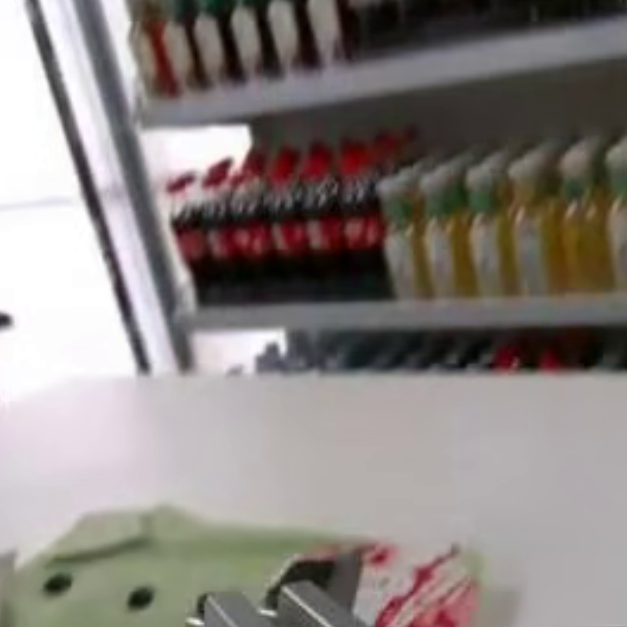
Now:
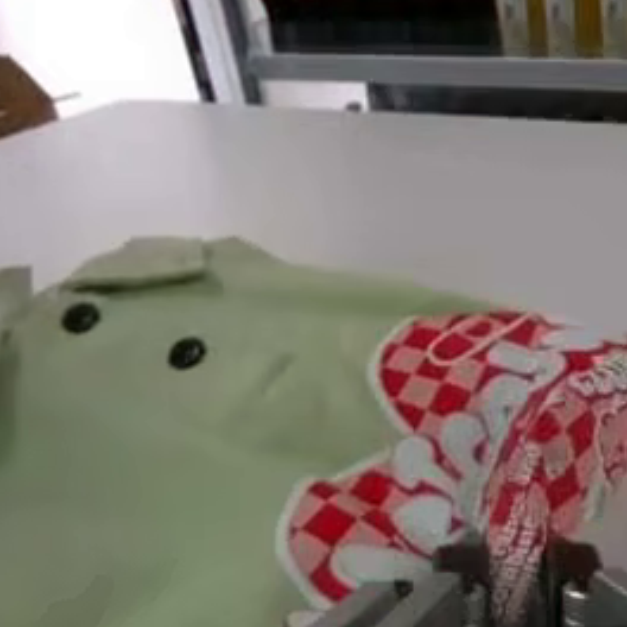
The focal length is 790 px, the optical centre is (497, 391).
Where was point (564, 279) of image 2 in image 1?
[429, 513]
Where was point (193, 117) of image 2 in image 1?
[130, 391]
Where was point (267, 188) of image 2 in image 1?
[196, 454]
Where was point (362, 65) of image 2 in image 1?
[277, 316]
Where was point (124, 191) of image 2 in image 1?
[74, 465]
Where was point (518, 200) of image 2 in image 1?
[398, 449]
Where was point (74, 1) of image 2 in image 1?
[6, 266]
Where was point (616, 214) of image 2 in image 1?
[470, 456]
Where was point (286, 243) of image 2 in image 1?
[213, 501]
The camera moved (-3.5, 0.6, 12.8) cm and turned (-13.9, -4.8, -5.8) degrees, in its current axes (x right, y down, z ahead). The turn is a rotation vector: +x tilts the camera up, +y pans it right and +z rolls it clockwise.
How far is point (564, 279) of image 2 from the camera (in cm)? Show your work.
In image 1: (429, 513)
Lens distortion: small
Corrected for the turn = (429, 513) rotated by (13.9, 4.8, 5.8) degrees = (494, 316)
Disparity in x = 494 - 564 = -70 px
Pixels from centre = 494 - 497 = -3 px
Depth = (focal length * move right - pixels from centre * move ahead) / disparity = (790 * (-3.5) - (-3) * 12.8) / (-70) = (-2765 - (-38.4)) / (-70) = -2726.6 / (-70) = 39.0 cm
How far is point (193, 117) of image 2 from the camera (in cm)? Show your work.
In image 1: (130, 391)
Lens distortion: small
Corrected for the turn = (130, 391) rotated by (13.9, 4.8, 5.8) degrees = (208, 165)
Disparity in y = 165 - 117 = 48 px
Pixels from centre = 165 - 391 = -226 px
Depth = (focal length * move down - pixels from centre * move ahead) / disparity = (790 * 0.6 - (-226) * 12.8) / 48 = (474 - (-2892.8)) / 48 = 3366.8 / 48 = 70.1 cm
